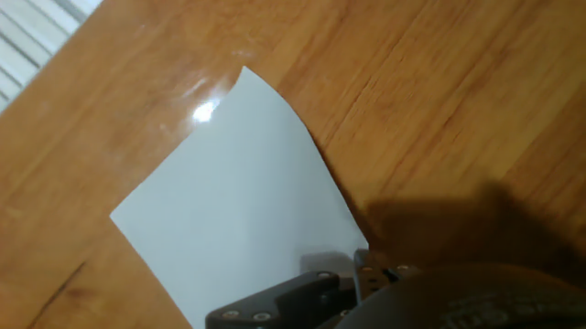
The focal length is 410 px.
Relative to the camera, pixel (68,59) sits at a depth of 43 centimeters.
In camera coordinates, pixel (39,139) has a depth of 43 centimeters.
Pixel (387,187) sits 44 centimeters from the camera.
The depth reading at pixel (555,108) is 45 centimeters.
